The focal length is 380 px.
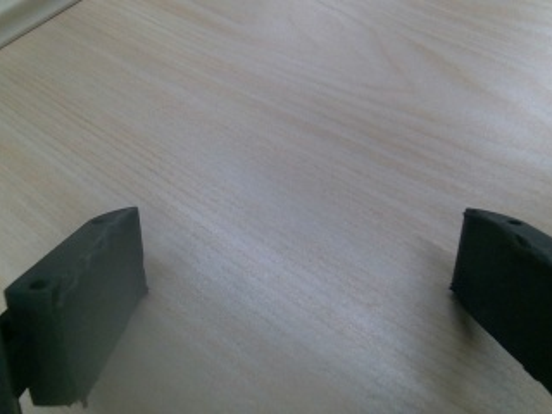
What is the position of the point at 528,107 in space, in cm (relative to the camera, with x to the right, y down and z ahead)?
(10.1, -4.0, 15.2)

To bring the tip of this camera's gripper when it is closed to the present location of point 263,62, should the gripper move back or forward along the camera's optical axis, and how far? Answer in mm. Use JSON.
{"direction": "forward", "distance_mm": 42}

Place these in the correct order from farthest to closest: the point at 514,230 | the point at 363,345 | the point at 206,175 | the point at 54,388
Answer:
the point at 206,175, the point at 363,345, the point at 514,230, the point at 54,388

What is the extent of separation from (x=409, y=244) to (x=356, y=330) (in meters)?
0.033

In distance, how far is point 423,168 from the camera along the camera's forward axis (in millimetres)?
133

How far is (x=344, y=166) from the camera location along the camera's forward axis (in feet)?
0.430

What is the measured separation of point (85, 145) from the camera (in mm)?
127

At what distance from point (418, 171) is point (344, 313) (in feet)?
0.192

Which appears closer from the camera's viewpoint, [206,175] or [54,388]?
[54,388]

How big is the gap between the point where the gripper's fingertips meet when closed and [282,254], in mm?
7

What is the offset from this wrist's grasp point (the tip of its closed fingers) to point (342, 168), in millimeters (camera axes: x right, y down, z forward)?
(18, -22, 18)

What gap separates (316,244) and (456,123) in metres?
0.077

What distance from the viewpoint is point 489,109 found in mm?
151

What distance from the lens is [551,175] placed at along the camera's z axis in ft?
0.445

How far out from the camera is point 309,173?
12.9 centimetres

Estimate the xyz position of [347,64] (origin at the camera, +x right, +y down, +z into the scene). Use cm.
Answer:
(3.0, -5.9, 15.7)

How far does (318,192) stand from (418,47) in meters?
0.092

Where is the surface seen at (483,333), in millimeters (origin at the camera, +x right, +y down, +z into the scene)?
(57, 35, 104)

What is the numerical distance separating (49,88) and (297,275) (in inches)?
4.61

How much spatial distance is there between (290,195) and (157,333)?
0.190ft

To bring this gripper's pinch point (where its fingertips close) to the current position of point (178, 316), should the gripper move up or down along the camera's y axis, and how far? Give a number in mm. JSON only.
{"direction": "down", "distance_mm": 22}

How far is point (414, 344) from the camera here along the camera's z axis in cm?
10.3

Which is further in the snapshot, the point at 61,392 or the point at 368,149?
the point at 368,149

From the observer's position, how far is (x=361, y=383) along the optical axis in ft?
0.317

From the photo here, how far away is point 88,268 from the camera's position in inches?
2.55

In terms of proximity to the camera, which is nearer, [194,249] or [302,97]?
[194,249]

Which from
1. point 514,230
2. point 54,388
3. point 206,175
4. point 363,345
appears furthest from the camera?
point 206,175
